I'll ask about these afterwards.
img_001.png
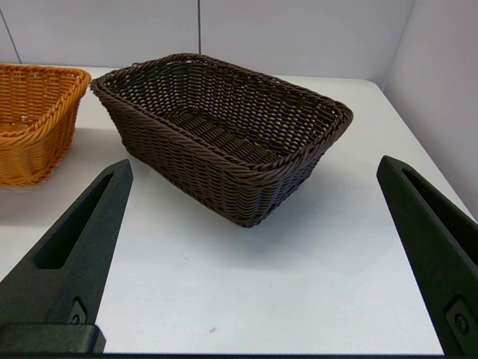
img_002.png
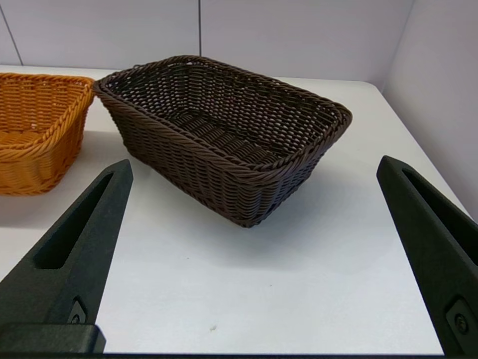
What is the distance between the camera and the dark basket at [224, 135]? 50.1 cm
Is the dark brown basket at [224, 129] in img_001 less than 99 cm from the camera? yes
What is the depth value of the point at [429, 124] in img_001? 55.8 cm
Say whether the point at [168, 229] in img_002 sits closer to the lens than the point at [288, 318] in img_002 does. no
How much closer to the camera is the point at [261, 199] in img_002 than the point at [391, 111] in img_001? 28.9 cm
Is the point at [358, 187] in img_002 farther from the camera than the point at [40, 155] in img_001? yes
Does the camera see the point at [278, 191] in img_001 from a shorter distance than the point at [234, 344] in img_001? no
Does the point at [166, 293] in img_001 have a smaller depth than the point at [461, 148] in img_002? yes
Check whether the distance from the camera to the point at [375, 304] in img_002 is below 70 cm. yes
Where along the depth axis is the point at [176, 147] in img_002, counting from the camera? 33.5 cm
